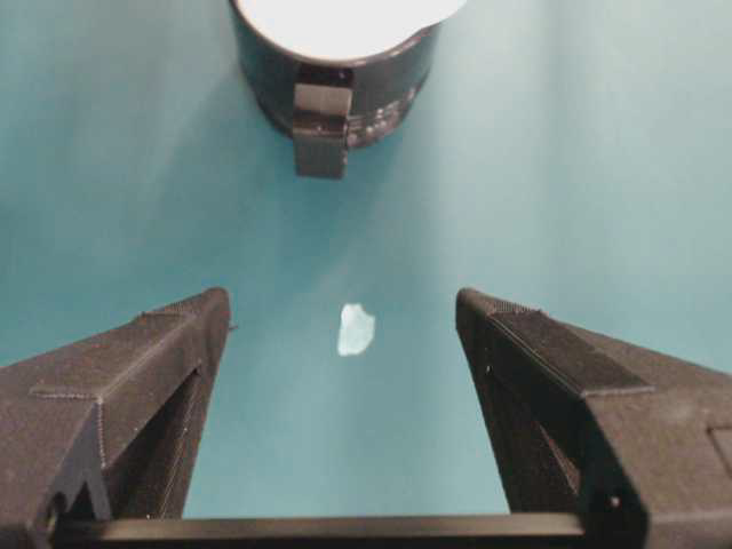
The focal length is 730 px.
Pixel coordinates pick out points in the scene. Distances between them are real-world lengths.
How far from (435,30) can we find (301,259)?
3.50 inches

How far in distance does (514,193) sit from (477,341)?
0.413 ft

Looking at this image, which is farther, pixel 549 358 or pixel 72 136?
pixel 72 136

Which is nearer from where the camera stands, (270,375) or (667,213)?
(270,375)

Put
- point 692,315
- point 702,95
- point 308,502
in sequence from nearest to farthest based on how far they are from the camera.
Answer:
1. point 308,502
2. point 692,315
3. point 702,95

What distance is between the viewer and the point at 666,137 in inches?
10.77

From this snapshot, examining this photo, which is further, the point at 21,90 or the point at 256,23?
the point at 21,90

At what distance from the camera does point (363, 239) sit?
0.847 ft

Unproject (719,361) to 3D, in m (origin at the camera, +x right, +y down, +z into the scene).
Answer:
(0.128, 0.032, 0.253)

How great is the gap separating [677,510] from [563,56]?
0.745 feet

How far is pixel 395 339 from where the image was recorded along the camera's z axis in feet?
0.819

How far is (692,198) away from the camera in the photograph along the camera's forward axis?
26.8 cm

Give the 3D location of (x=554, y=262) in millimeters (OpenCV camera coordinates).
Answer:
(72, -3, 259)

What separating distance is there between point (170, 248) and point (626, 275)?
161 millimetres

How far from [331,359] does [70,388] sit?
155mm

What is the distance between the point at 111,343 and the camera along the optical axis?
0.116 m

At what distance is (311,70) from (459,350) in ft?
0.351

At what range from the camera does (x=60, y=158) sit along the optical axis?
0.261 m

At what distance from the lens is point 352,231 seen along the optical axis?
25.9cm

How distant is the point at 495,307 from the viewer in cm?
14.5

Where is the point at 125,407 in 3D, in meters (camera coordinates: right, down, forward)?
(-0.030, 0.018, 0.097)

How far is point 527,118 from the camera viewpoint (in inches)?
10.75

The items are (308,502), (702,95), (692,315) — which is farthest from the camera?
(702,95)
